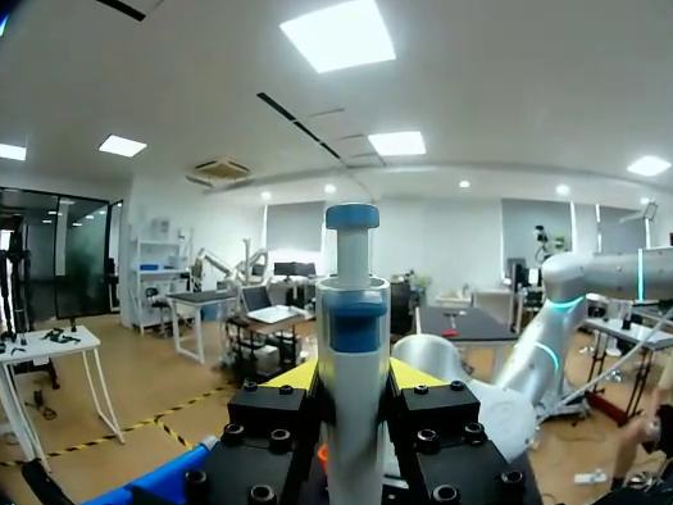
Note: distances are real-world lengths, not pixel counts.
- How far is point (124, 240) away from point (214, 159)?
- 222 centimeters
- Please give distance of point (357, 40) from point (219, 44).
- 92 centimeters
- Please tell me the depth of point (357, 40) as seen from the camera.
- 131 centimeters
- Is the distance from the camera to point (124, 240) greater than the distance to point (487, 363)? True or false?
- True
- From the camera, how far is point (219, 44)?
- 131 centimeters
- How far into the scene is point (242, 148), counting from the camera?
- 322 centimeters
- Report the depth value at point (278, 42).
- 139 centimeters
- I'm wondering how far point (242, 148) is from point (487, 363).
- 411 centimeters
